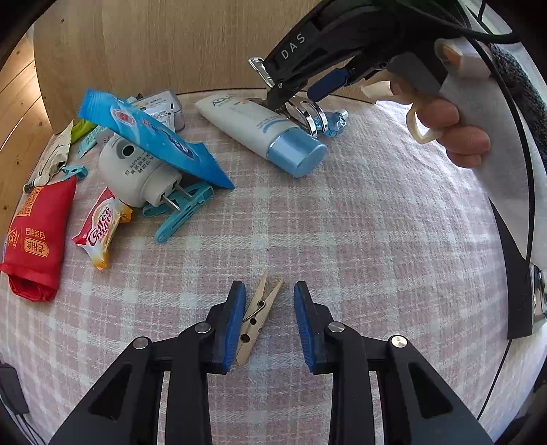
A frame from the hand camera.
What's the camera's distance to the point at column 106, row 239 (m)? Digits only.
0.120
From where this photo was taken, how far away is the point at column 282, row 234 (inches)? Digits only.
5.6
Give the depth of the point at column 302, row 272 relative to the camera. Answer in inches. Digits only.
5.2
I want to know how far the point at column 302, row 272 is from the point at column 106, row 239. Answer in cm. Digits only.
14.3
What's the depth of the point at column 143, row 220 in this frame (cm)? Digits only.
13.9
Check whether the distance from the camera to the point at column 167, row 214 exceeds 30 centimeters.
no
